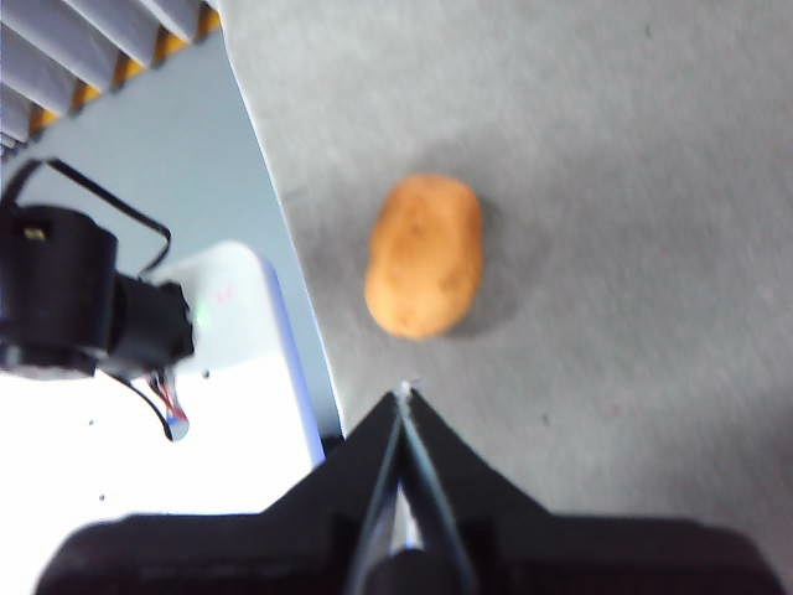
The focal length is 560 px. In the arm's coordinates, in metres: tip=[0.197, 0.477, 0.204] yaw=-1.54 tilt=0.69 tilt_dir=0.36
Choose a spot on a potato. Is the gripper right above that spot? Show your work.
Potato: pixel (425, 259)
Where the gripper would land: (490, 432)
Gap right in the image ≈ -0.023 m
Gap up in the image ≈ 0.084 m
Image right, in the arm's axes = (cos(yaw), sin(yaw)) = (cos(-1.54), sin(-1.54)) = (0.031, -1.000)
Image up, in the arm's axes = (-sin(yaw), cos(yaw)) = (1.000, 0.031)
Move = gap right × image right + gap up × image up = -0.023 × (0.031, -1.000) + 0.084 × (1.000, 0.031) = (0.083, 0.026) m
Target = tip + move = (0.197, 0.477) + (0.083, 0.026) = (0.280, 0.503) m
Length of the move = √(0.083² + 0.026²) = 0.087 m
Lined up (within 0.02 m)? 0.087 ≥ 0.02, so no
